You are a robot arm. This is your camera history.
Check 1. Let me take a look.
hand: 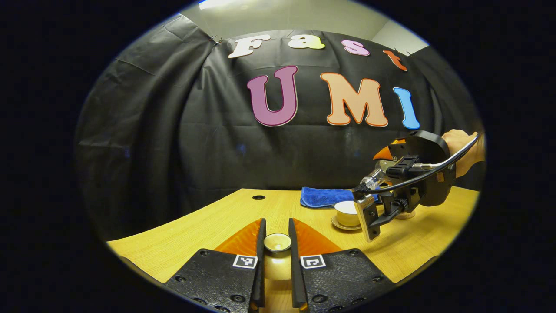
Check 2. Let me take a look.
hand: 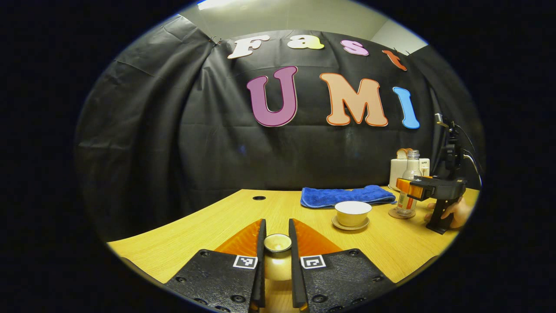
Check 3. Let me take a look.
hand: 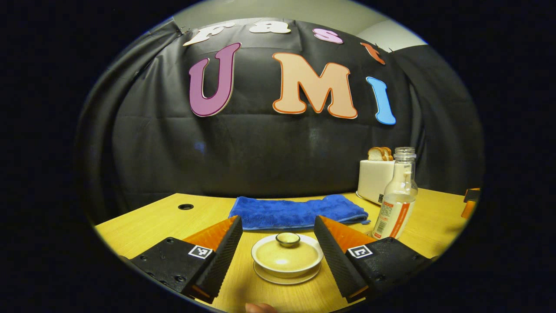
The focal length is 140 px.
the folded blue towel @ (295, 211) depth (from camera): 29.1 centimeters.
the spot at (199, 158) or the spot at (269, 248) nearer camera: The spot at (269, 248).
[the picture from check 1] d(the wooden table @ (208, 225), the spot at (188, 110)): 58.7 centimeters.
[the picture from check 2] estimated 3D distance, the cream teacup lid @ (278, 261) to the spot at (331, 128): 60.5 centimeters.
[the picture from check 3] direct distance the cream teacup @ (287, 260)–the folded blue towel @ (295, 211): 18.5 centimeters.
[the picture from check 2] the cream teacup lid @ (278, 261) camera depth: 8.5 centimeters.
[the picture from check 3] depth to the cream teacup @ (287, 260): 11.0 centimeters.
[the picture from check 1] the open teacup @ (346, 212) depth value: 24.6 centimeters.
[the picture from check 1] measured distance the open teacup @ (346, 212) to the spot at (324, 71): 72.3 centimeters.
